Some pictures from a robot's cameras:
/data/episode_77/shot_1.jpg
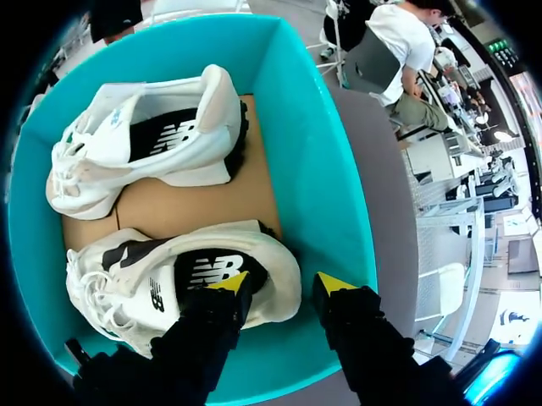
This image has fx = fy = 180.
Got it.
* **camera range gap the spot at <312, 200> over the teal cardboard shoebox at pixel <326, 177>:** 2.2 centimeters
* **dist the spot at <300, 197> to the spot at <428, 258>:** 233.6 centimeters
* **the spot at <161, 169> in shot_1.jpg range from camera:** 10.9 centimeters
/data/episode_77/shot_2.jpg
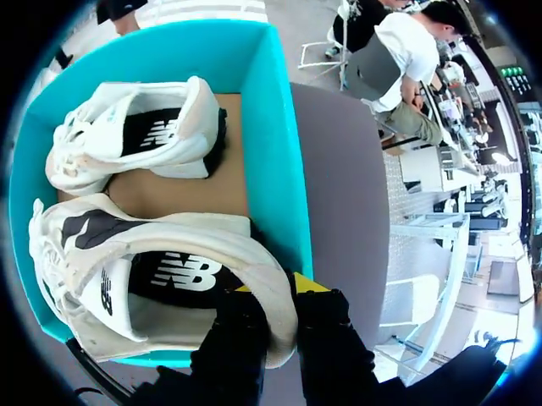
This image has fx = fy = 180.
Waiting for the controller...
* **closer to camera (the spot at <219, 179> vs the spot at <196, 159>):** the spot at <196, 159>
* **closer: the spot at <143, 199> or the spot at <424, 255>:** the spot at <143, 199>
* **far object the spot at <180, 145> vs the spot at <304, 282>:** the spot at <180, 145>
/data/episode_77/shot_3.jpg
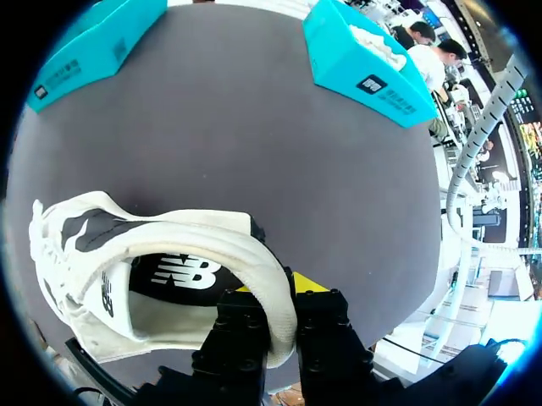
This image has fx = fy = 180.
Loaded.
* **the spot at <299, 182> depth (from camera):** 27.3 centimeters
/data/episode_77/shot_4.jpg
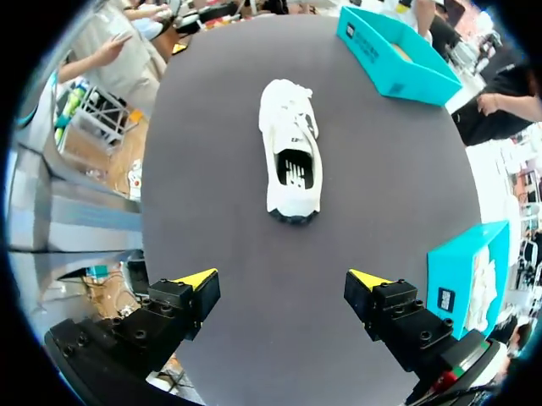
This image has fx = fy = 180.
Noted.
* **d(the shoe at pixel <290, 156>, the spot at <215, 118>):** 23.4 centimeters
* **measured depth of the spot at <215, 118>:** 35.2 centimeters
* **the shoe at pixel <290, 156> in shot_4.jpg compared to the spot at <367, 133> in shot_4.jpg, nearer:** the shoe at pixel <290, 156> in shot_4.jpg
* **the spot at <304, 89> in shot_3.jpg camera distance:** 28.9 centimeters
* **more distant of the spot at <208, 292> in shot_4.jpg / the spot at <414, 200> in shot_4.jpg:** the spot at <414, 200> in shot_4.jpg
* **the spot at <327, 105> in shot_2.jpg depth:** 29.9 centimeters
